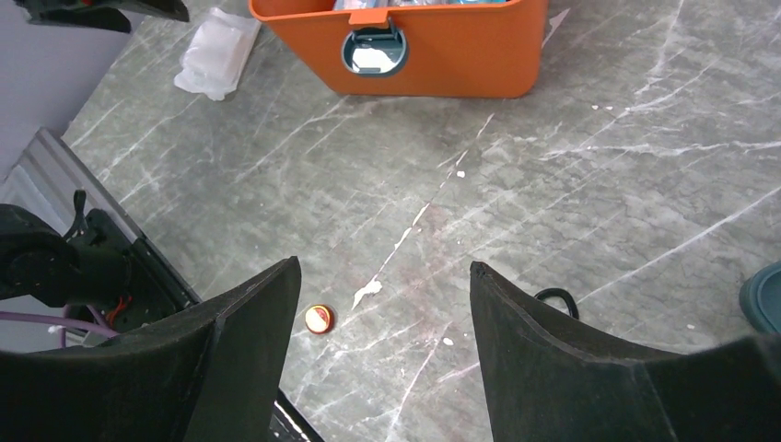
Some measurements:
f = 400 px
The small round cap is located twenty-three centimetres from the end effector's fingertips.
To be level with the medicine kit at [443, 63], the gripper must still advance twenty-one centimetres.
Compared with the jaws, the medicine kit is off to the right.
